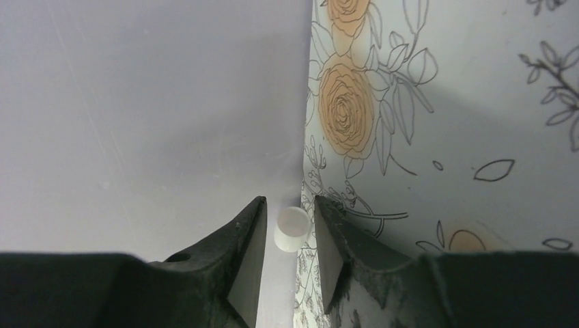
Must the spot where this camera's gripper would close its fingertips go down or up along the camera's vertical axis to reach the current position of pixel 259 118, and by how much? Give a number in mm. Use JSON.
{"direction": "up", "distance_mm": 42}

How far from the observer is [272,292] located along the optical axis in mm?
227

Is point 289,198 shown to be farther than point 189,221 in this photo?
Yes

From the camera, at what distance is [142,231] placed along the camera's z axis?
146mm

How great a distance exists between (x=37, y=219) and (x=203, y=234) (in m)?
0.07

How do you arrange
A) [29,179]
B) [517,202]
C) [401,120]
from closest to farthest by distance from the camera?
1. [517,202]
2. [401,120]
3. [29,179]

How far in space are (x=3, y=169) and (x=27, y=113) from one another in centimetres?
2.4

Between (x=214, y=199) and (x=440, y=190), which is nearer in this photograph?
(x=440, y=190)

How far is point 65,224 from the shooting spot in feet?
0.42

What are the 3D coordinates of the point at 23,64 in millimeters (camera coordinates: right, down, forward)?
(-86, -33, 94)

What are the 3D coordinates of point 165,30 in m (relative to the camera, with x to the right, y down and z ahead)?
(-0.046, -0.049, 0.106)

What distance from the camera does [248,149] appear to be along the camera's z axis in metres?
0.15

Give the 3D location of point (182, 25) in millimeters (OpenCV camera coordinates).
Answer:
(-40, -52, 107)

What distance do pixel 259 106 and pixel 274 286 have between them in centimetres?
14.7

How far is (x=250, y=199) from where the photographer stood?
16.6 centimetres

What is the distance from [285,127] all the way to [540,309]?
5.10 inches

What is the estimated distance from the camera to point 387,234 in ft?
0.35

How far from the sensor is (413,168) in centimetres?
8.8

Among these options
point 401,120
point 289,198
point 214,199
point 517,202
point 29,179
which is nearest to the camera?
point 517,202

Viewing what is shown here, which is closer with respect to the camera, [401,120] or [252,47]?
[401,120]

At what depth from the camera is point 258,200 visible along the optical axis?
0.14 m

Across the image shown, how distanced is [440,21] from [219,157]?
0.348ft

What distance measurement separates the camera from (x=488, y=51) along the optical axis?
0.199ft

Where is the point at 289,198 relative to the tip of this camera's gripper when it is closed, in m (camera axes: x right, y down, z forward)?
(-0.001, 0.000, 0.029)

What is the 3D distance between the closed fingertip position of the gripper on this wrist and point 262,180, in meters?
0.02

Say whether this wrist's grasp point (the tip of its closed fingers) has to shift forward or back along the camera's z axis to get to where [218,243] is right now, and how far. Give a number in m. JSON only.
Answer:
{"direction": "back", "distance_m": 0.063}

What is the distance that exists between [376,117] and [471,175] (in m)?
0.04
